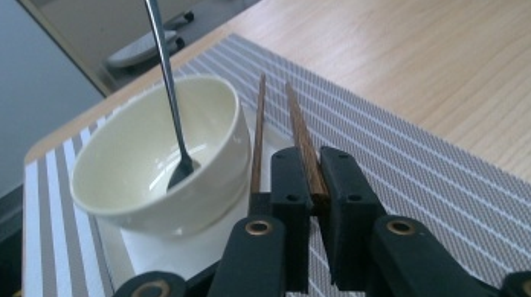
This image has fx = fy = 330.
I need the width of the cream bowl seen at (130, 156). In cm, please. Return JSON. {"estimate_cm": 11.2}
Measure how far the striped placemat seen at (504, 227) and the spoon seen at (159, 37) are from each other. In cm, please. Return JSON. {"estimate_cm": 25.9}
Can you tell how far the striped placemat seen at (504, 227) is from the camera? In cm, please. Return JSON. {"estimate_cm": 17.2}
